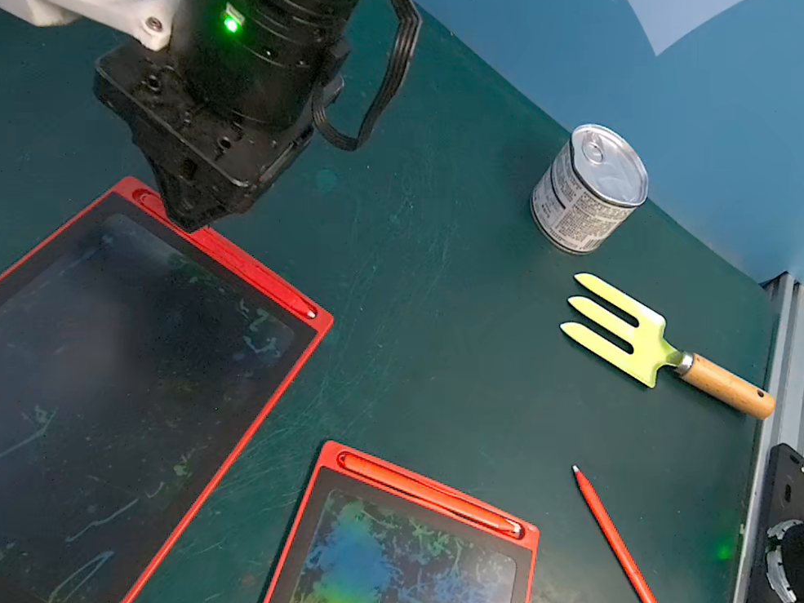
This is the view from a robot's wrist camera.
Tell me how wide the labelled can is. In metres, please. -> 0.093
The labelled can — depth in metres? -> 0.405
